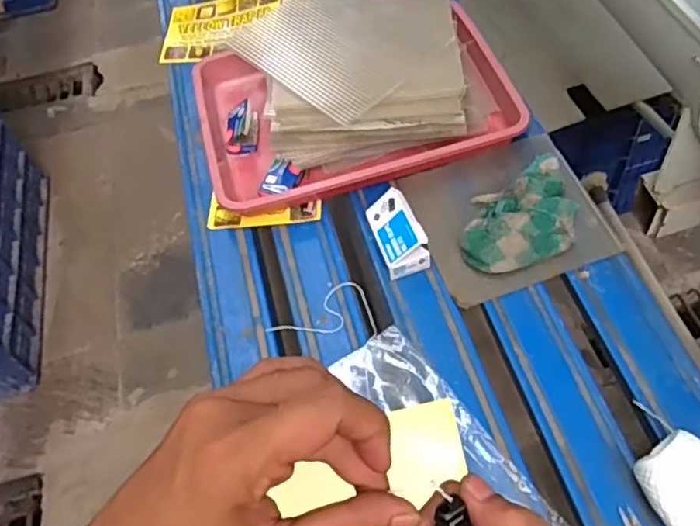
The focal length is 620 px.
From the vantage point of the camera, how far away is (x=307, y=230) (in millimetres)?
787

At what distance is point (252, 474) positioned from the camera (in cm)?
22.4

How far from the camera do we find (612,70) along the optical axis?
1378mm

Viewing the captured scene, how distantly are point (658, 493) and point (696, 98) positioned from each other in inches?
14.17

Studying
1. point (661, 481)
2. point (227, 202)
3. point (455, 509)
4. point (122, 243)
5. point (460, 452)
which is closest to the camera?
point (455, 509)

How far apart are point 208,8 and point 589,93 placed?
2.661 feet

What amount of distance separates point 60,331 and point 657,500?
160.8 cm

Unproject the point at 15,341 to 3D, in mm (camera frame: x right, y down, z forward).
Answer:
(-824, 193, 1619)

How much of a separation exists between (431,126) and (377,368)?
1.033ft

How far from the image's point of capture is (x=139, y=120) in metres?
2.025

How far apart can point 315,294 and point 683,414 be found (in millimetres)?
409

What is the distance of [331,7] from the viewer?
0.888 m

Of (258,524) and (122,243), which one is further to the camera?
(122,243)

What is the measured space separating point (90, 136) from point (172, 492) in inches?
81.69

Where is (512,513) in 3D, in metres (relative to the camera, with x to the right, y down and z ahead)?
(0.073, 0.111, 0.273)

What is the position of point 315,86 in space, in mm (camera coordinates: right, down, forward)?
(-43, -227, 791)

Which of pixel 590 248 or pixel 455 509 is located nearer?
pixel 455 509

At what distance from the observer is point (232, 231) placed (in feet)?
2.615

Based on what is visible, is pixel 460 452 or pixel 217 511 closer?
pixel 217 511

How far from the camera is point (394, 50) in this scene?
0.799 metres

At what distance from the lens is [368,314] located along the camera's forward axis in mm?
707

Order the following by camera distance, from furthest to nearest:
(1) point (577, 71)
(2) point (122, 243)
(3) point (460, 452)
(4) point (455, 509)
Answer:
(2) point (122, 243), (1) point (577, 71), (3) point (460, 452), (4) point (455, 509)

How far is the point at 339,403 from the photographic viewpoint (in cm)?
23.5
